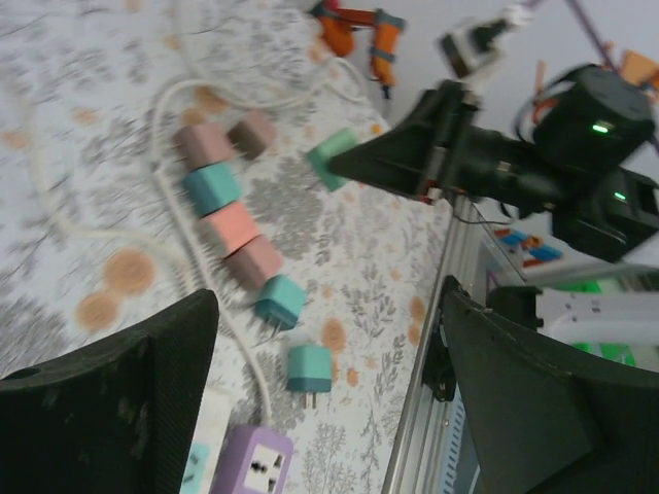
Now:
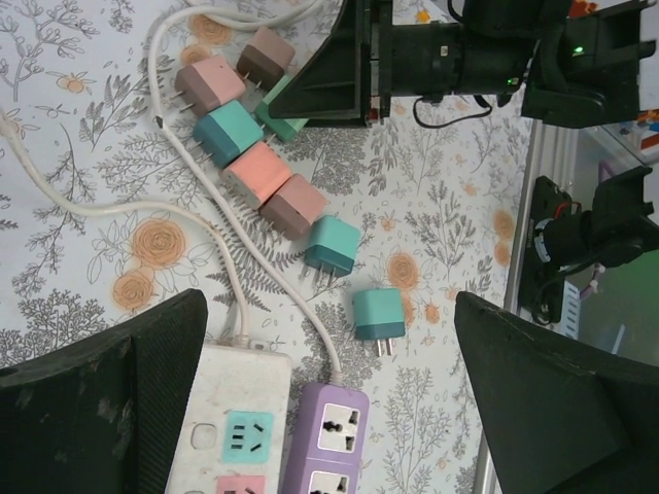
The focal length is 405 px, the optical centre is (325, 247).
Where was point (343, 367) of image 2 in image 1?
[272, 415]
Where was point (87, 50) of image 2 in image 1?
[101, 92]
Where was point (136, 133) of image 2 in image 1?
[130, 170]
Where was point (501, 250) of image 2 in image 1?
[414, 331]
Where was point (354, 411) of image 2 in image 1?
[280, 455]
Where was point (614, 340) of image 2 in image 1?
hidden
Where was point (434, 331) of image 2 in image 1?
[352, 393]
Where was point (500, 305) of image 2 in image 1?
[408, 378]
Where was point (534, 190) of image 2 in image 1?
[443, 286]
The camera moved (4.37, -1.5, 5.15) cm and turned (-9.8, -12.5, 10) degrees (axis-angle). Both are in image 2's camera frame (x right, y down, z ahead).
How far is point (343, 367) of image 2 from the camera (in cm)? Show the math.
In image 1: (272, 415)
Lens distortion: small
Corrected for the turn = (272, 415) rotated by (9.8, 12.5, -10) degrees = (384, 338)
Shift in x = 384 - 343 = 41 px
Pixels from centre = 384 - 325 = 59 px
Depth = (focal length * move right - pixels from centre * move ahead) / shift = (405 * 4.37 - 59 * 5.15) / 41 = (1769.85 - 303.85) / 41 = 1466 / 41 = 35.8 cm
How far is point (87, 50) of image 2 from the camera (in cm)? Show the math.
In image 1: (101, 92)
Lens distortion: small
Corrected for the turn = (101, 92) rotated by (9.8, 12.5, -10) degrees = (166, 61)
Shift in x = 166 - 87 = 79 px
Pixels from centre = 166 - 325 = -159 px
Depth = (focal length * move right - pixels from centre * move ahead) / shift = (405 * 4.37 - (-159) * 5.15) / 79 = (1769.85 - (-818.85)) / 79 = 2588.7 / 79 = 32.8 cm
